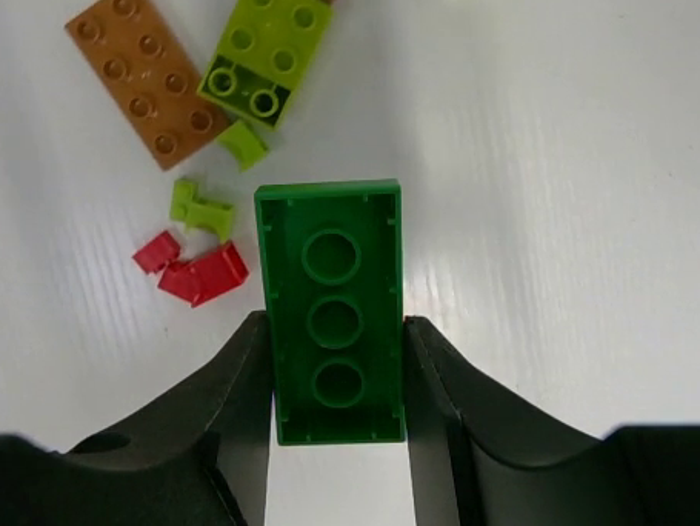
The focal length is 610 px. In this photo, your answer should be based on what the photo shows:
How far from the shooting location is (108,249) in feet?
0.797

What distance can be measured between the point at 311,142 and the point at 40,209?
11.1 cm

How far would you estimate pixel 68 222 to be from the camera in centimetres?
24.0

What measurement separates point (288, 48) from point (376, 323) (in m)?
0.113

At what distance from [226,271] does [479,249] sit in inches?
3.96

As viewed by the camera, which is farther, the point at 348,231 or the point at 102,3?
the point at 102,3

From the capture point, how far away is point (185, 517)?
0.064m

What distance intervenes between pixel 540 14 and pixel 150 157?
0.522 ft

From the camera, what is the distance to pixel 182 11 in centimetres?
22.2

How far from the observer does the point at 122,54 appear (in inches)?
8.54

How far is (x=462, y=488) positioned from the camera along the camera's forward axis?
7.8 centimetres

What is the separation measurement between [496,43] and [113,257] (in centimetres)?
17.2

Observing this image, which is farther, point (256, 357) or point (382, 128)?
point (382, 128)

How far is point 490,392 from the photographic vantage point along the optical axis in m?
0.096

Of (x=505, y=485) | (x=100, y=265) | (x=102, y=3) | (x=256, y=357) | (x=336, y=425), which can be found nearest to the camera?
(x=505, y=485)

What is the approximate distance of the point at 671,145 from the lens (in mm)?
235

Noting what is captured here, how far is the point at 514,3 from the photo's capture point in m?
0.222

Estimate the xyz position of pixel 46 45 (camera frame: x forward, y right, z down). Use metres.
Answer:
(0.225, -0.115, -0.082)

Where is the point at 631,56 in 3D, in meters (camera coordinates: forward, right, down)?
(0.227, 0.108, -0.079)

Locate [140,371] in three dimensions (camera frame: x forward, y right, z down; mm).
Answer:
(255, -88, 45)

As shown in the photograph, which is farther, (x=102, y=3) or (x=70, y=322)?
(x=70, y=322)

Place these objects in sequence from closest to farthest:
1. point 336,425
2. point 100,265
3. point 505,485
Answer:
point 505,485 → point 336,425 → point 100,265

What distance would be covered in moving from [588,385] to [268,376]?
6.92 inches
